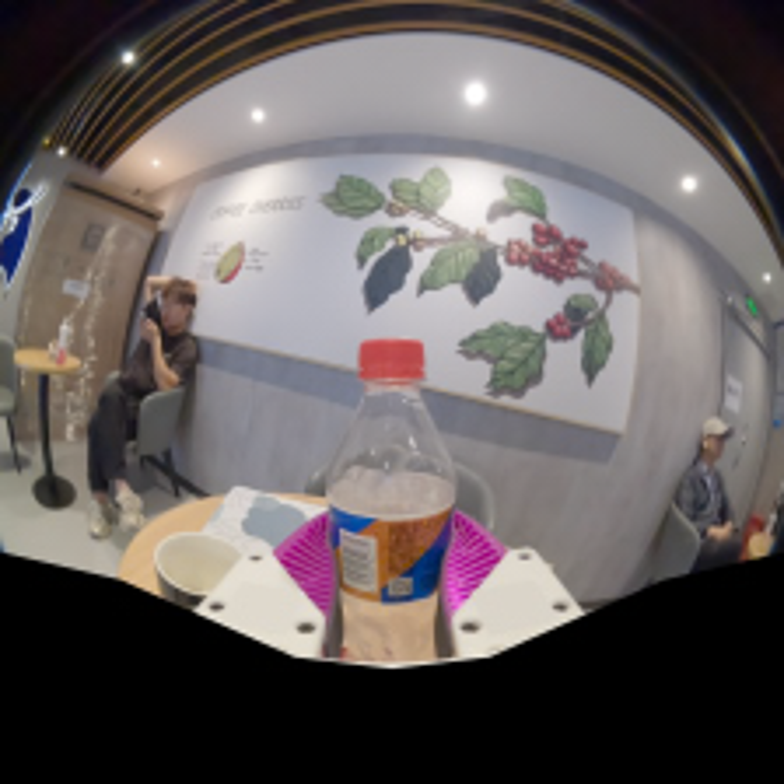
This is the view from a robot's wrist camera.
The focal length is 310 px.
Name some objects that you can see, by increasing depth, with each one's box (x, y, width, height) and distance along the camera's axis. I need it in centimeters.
white cup: [154, 532, 88, 77]; 18.5 cm
grey chair: [304, 462, 193, 70]; 101.6 cm
coffee plant wall picture: [161, 154, 483, 280]; 119.2 cm
grey chair: [105, 371, 81, 126]; 130.9 cm

